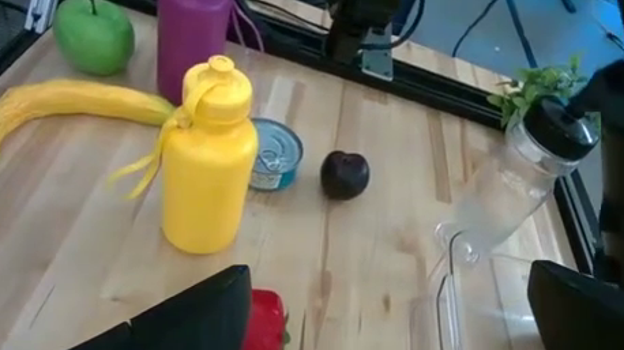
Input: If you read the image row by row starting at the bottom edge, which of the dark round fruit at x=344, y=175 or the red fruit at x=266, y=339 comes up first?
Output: The red fruit
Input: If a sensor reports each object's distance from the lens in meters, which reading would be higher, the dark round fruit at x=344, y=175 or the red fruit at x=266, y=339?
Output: The dark round fruit
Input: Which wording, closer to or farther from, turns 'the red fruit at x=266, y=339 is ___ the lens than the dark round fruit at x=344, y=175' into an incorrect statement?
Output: Farther from
